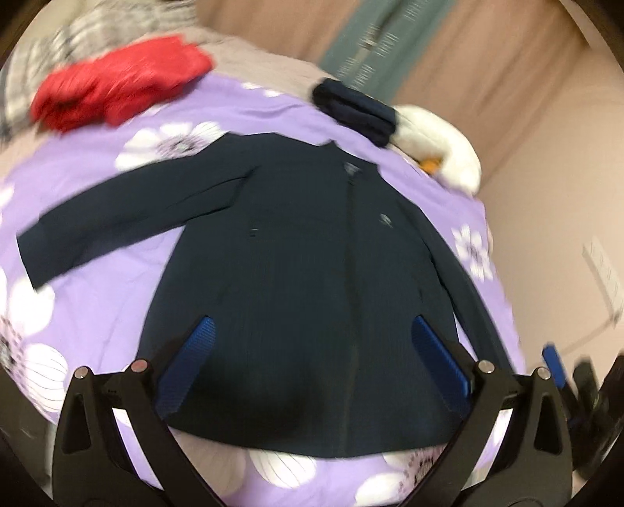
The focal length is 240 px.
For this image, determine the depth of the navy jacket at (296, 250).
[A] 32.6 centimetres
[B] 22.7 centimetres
A
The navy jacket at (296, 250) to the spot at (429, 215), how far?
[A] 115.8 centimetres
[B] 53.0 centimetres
B
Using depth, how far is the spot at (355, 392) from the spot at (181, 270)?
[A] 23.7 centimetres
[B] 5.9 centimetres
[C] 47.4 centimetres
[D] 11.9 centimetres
A
